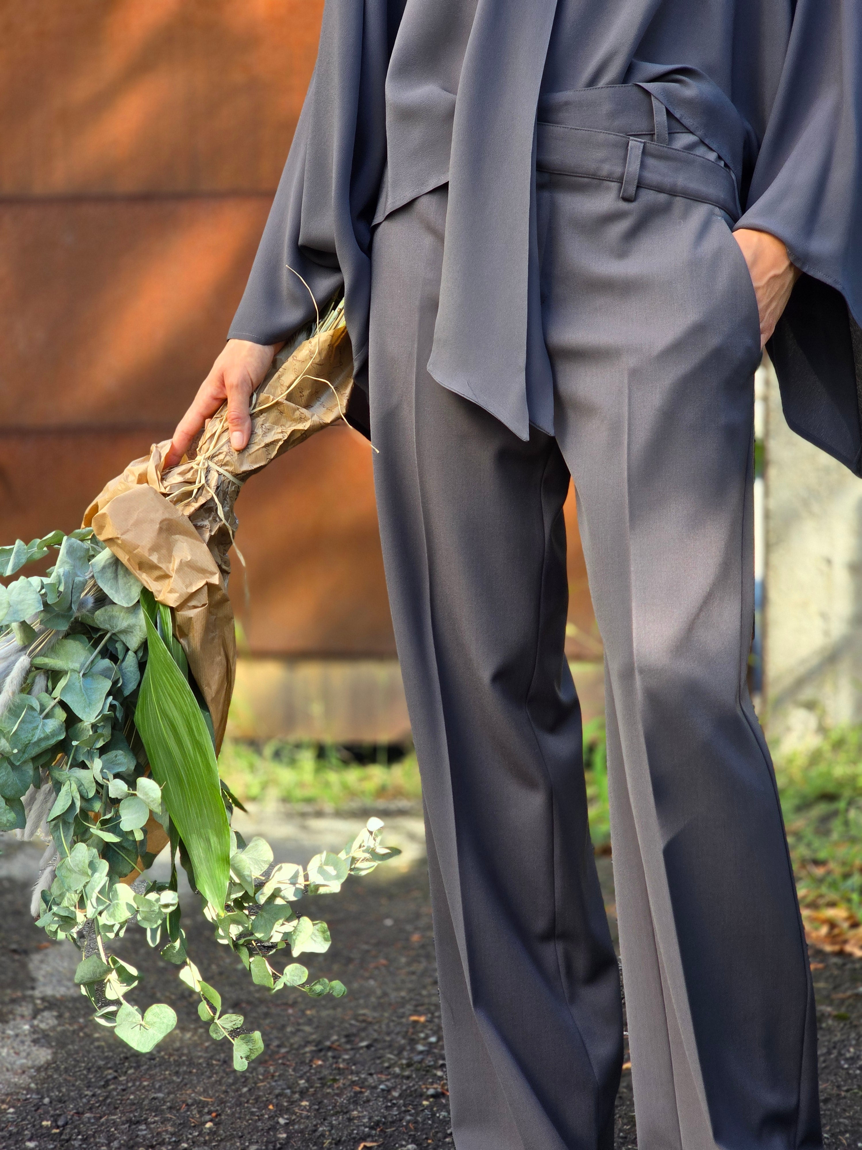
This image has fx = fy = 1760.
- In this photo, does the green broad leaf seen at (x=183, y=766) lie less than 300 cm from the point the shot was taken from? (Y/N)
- Y
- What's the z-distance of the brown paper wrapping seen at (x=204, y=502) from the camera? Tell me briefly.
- 184 cm from the camera.
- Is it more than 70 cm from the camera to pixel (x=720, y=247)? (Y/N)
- Y
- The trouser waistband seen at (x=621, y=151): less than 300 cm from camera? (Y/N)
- Y
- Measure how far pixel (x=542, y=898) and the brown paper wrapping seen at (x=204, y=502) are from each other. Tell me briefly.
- That's roughly 54 cm.
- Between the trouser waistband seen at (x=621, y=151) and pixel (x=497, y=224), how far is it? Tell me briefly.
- Close to 13 cm.
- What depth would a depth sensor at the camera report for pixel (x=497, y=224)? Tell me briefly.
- Roughly 166 cm.
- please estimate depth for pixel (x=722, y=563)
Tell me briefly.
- 162 cm from the camera.
